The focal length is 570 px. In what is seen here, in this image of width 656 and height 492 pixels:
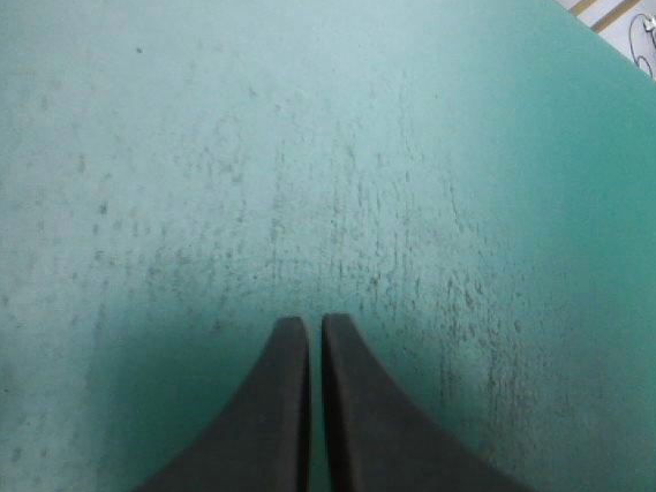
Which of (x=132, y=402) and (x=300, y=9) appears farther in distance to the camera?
(x=300, y=9)

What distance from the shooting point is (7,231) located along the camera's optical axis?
0.226 m

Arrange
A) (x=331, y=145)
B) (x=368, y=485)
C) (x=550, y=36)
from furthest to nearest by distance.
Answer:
1. (x=550, y=36)
2. (x=331, y=145)
3. (x=368, y=485)

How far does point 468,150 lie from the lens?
44.8 centimetres

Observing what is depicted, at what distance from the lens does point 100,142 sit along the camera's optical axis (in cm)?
25.7

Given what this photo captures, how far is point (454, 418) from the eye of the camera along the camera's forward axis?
381 millimetres

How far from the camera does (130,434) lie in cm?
24.6

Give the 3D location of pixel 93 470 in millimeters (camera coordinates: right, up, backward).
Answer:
(-94, -90, -235)

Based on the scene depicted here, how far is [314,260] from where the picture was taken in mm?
328

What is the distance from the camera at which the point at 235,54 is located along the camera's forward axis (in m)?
0.316

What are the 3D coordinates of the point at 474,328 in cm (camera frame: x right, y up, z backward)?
(10.3, -5.8, -41.1)

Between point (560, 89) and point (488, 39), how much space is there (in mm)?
117

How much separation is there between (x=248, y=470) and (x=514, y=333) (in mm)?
404

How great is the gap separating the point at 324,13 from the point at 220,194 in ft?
0.515

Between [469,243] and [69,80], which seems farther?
[469,243]

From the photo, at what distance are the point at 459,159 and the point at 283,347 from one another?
14.25 inches

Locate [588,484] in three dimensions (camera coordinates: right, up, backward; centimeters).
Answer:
(20.1, -18.4, -46.6)

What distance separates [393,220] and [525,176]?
177 mm

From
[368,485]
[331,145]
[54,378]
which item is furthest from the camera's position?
[331,145]

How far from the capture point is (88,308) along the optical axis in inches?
9.54

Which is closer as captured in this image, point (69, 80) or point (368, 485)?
point (368, 485)

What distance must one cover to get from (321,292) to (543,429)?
22.7 centimetres

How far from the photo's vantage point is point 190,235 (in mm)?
279
